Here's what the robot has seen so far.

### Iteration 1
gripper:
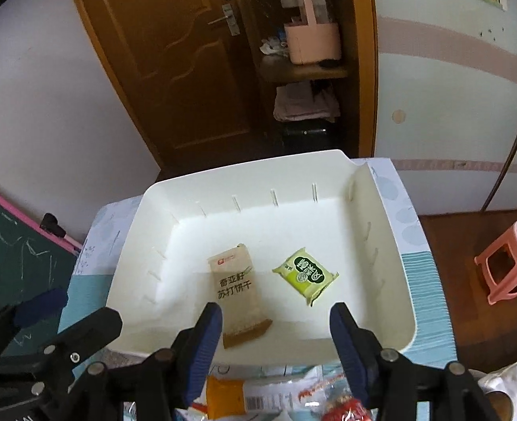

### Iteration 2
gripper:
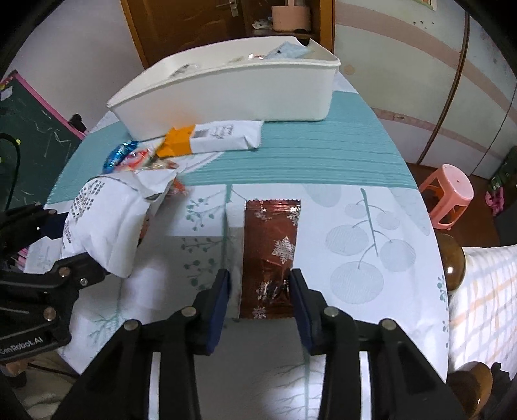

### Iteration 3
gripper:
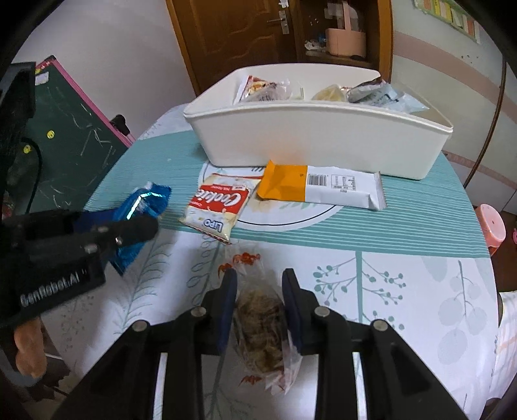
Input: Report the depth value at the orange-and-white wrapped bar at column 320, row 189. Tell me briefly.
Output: Its depth is about 0.183 meters.
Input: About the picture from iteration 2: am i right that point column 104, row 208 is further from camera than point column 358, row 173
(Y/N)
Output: N.
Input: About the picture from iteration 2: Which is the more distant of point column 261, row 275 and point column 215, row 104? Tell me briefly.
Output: That would be point column 215, row 104.
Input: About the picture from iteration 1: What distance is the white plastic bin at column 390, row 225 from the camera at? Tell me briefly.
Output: Approximately 0.205 meters.
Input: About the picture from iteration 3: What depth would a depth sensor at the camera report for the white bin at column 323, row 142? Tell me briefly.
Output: The depth is 0.186 meters.
